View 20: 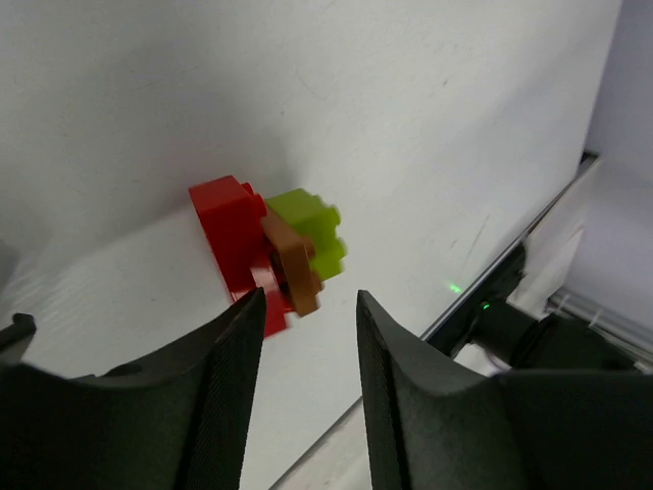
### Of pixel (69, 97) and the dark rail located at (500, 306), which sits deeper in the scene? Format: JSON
{"answer": "dark rail located at (500, 306)"}

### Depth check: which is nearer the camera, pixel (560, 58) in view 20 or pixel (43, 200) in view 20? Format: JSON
{"answer": "pixel (43, 200) in view 20"}

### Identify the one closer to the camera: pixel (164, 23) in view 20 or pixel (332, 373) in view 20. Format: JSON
{"answer": "pixel (164, 23) in view 20"}

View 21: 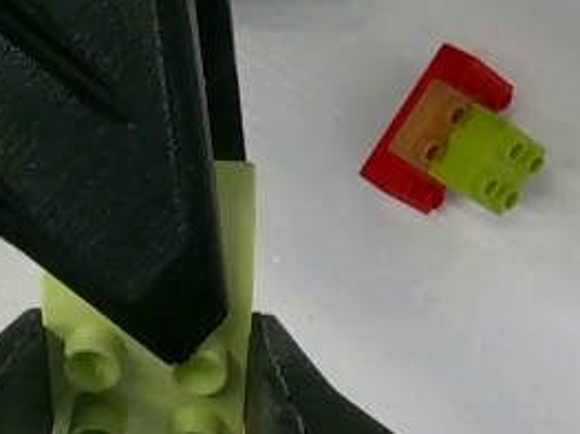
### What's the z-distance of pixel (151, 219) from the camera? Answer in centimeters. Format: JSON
{"answer_cm": 12}

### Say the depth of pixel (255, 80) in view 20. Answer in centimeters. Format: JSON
{"answer_cm": 17}

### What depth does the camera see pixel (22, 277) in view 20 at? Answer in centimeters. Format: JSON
{"answer_cm": 14}

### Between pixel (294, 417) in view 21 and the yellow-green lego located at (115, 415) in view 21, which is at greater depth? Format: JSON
{"answer": "yellow-green lego located at (115, 415) in view 21"}

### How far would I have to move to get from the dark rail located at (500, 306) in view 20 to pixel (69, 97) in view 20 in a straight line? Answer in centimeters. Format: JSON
{"answer_cm": 44}

